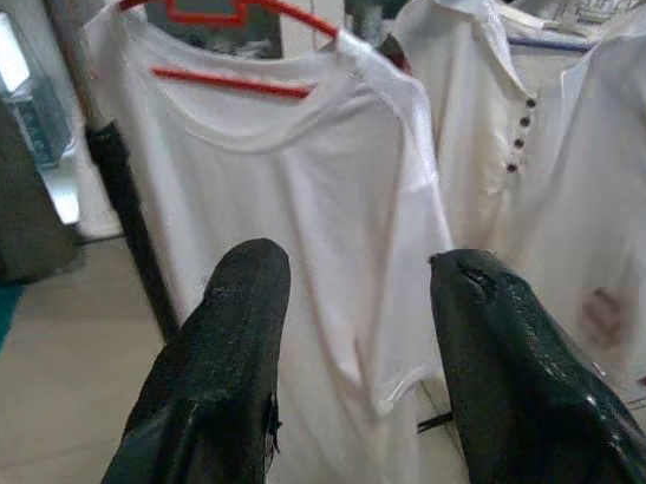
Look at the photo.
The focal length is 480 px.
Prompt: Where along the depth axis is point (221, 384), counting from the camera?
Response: 6.2 cm

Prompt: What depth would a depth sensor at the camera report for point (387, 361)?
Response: 41.6 cm

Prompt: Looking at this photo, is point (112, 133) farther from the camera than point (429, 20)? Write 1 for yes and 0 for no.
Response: 0

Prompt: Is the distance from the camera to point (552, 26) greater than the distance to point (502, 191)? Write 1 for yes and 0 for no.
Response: 0

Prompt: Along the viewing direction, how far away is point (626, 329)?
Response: 58.4 cm

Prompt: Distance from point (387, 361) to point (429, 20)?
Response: 36.8 cm

